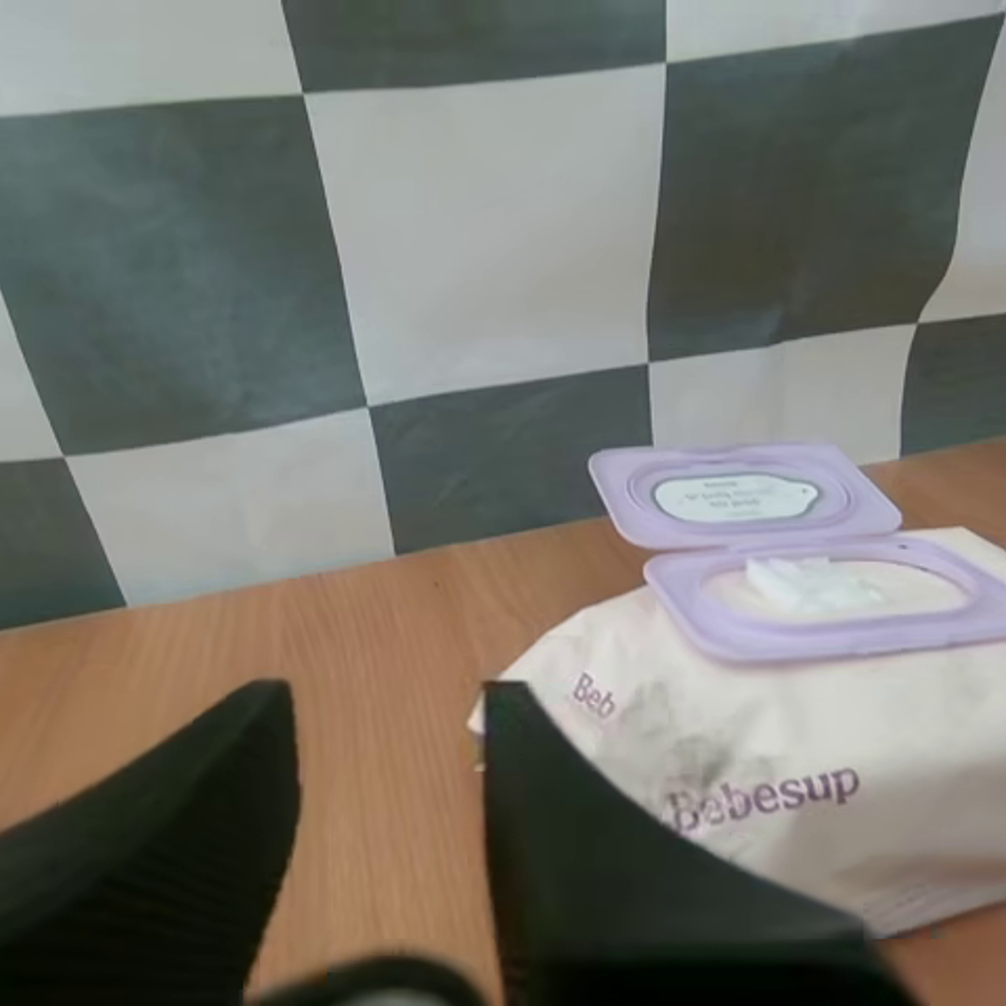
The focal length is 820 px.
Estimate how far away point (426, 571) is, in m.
0.439
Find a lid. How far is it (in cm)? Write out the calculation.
Pixel: (761, 493)
Edges: (603, 500), (880, 491)
Size in pixels = √((880 - 603)² + (500 - 491)²) = 277 px
True size ≈ 11.1 cm
Distance = focal length · true size / size in pixels = 820 · 11.1 / 277 = 32.9 cm
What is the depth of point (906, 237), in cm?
41.1
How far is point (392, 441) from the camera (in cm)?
43.6
